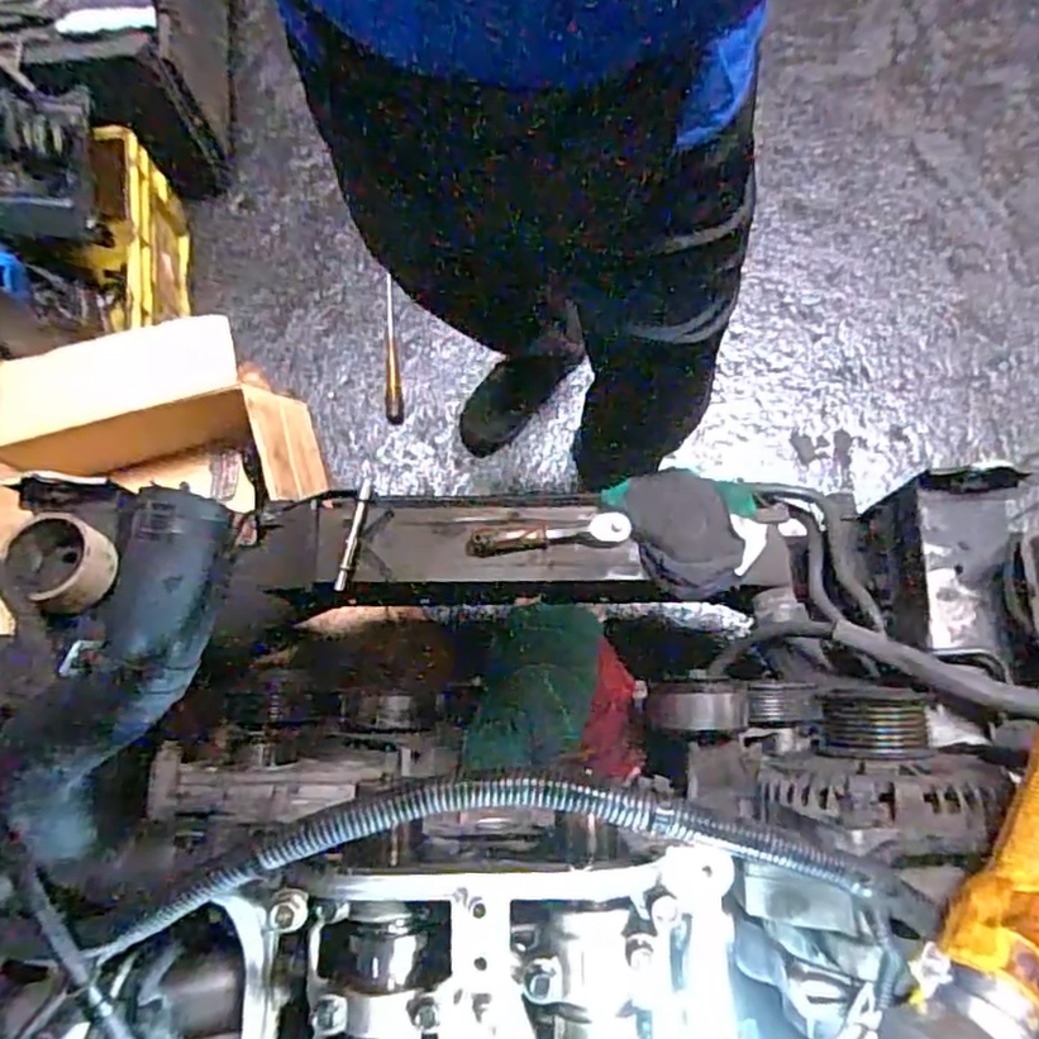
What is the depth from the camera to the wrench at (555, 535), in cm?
89.9
